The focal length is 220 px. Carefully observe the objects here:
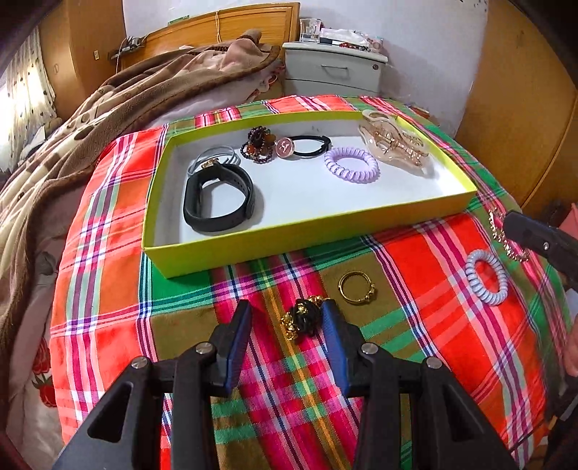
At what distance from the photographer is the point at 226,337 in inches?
3.39

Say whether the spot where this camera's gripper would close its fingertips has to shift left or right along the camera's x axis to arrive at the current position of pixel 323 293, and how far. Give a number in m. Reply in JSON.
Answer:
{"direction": "right", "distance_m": 0.023}

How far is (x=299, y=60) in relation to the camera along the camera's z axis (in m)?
0.622

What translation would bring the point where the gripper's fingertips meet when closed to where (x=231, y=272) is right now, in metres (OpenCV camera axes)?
(-0.034, -0.020, 0.006)

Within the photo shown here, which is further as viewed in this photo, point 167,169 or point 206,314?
point 167,169

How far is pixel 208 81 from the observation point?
0.426m

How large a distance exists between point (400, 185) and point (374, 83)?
2.483ft

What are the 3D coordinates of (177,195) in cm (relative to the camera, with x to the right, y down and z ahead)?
(-9.5, -4.7, 17.6)

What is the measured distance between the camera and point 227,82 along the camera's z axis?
45.5cm

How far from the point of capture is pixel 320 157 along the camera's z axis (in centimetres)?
20.6

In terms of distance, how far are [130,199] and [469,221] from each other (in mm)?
340

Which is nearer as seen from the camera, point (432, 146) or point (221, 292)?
point (221, 292)

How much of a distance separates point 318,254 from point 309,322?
1.85 inches

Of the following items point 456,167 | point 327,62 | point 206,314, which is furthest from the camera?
point 327,62

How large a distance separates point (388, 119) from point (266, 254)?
8.27 inches

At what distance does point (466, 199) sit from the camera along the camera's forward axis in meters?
0.151

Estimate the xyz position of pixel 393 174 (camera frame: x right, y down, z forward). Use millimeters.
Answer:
(108, -74, 196)

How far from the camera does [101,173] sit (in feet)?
0.700

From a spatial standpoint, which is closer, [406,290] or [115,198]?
[406,290]

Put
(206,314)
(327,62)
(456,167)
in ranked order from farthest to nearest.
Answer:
(327,62) → (456,167) → (206,314)

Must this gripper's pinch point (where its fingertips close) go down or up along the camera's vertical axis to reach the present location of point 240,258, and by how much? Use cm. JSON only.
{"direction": "up", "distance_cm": 2.9}

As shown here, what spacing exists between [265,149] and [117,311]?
0.626ft

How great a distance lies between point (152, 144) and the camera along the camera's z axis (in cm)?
22.5

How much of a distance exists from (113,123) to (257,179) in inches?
15.92

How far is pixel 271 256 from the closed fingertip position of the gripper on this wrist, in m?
0.033

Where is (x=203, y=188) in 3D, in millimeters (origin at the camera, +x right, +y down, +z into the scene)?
(-72, -53, 180)

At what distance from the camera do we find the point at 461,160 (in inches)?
9.16
